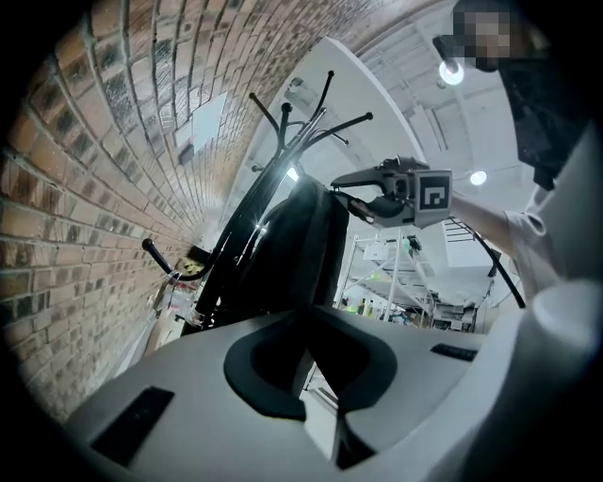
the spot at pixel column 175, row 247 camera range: 116.5cm
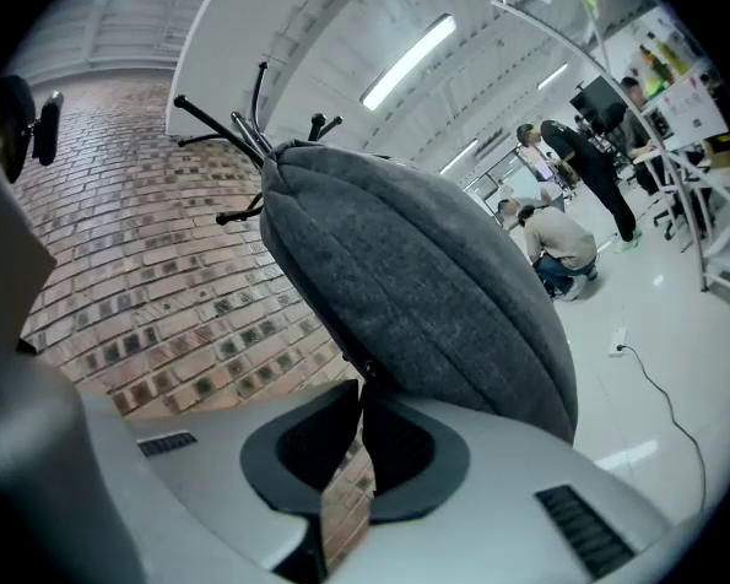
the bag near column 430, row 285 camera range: 10.3cm
